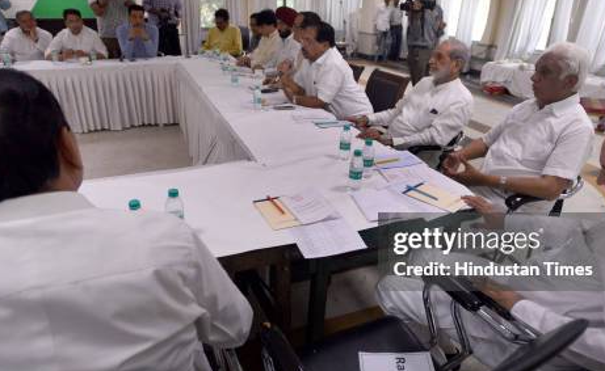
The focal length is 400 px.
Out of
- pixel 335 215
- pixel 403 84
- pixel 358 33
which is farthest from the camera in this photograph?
pixel 358 33

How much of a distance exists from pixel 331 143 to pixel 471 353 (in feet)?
4.14

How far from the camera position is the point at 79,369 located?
618 mm

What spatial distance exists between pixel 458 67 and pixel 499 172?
2.43ft

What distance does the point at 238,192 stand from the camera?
5.29ft

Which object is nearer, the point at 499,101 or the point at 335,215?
the point at 335,215

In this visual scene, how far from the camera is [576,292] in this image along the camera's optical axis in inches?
44.7

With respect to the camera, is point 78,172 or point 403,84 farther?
point 403,84

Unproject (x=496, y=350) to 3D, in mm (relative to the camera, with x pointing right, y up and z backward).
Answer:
(576, -489, -1200)

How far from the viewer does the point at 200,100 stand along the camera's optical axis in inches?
131

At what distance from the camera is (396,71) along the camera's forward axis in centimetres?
834

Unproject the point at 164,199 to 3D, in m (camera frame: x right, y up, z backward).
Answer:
(-0.52, -0.05, -1.52)

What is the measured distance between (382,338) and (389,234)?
36cm

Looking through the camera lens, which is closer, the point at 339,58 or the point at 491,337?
the point at 491,337

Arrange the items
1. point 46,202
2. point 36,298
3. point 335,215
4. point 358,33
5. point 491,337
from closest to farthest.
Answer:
point 36,298
point 46,202
point 491,337
point 335,215
point 358,33

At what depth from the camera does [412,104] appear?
8.53 feet

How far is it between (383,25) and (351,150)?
296 inches

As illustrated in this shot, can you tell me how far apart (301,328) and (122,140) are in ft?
10.4

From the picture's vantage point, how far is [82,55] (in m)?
4.37

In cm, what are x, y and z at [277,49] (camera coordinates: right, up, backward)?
(-28, 156, -451)

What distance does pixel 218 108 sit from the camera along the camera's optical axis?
2809 mm

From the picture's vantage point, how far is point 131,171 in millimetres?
3545

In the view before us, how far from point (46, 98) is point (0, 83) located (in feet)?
0.22
